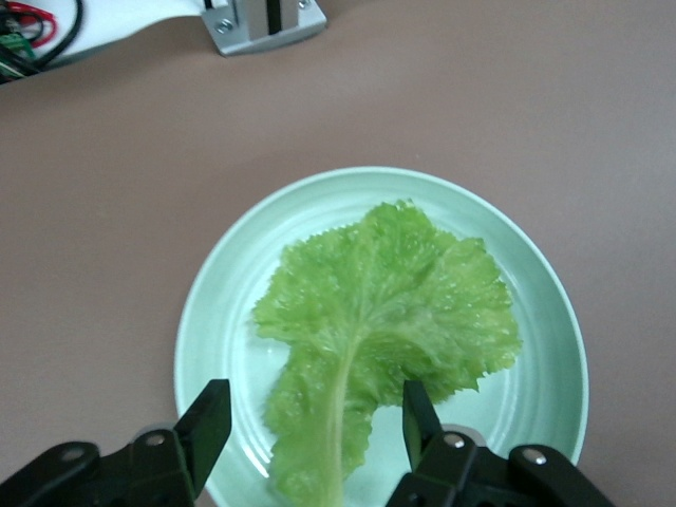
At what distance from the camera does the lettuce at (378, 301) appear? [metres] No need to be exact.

0.21

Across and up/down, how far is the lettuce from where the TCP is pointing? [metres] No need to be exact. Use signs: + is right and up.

0.03, 0.04

